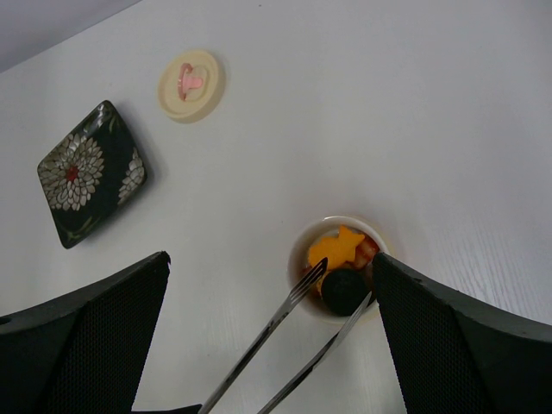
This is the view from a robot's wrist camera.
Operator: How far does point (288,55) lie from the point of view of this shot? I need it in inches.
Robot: 18.8
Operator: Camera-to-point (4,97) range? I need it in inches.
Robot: 28.4
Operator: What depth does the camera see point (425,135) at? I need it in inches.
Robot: 15.3
